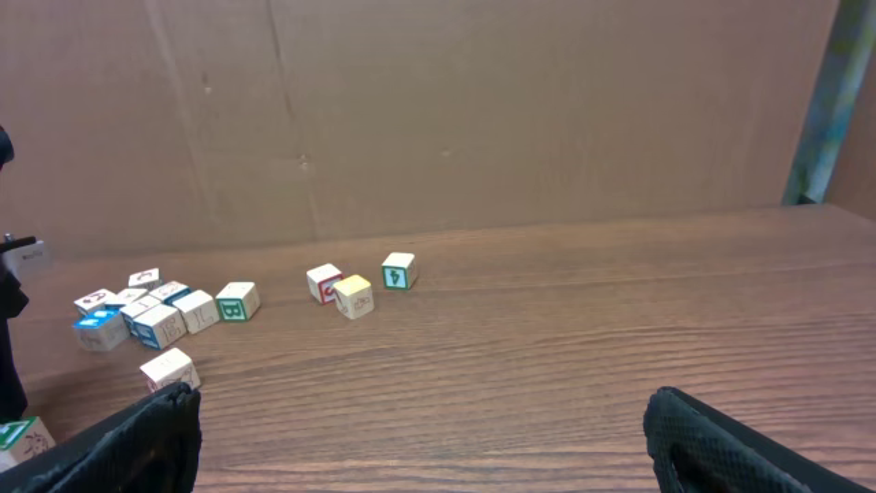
- Sweeping your gaze from the left side of the picture, which of the green-F cube seen at (400, 264) or the pale cube seen at (169, 370) would you notice later?
- The green-F cube
- If every pixel's y is replaced by the image height minus y, which side of the pale cube seen at (169, 370) does the green-F cube seen at (400, 264) land on, left or right?
- Right
- After rotating the image 180 degrees, would the pale cube seen at (169, 370) be shown lower than the green-F cube seen at (400, 264)?
- No
